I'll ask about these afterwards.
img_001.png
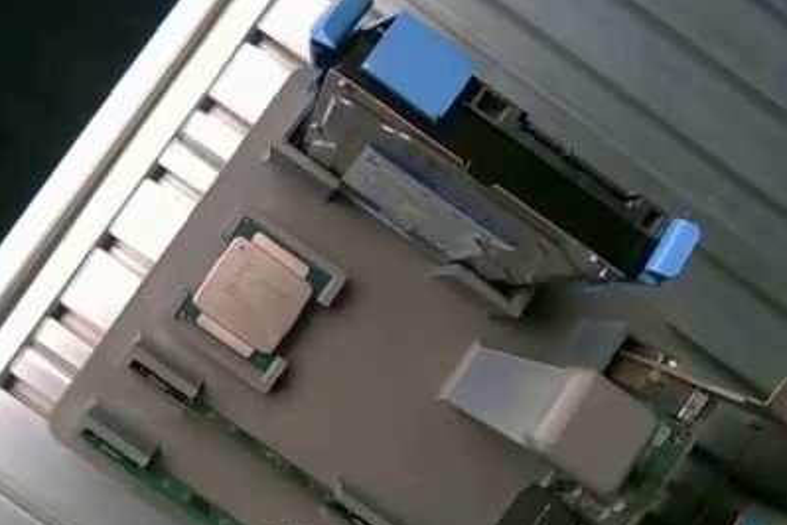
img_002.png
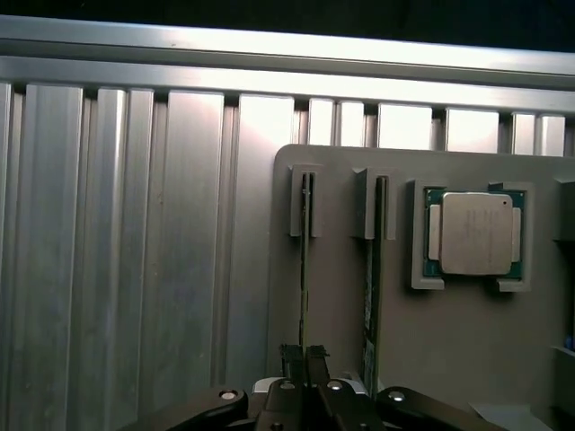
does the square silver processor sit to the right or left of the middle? Right
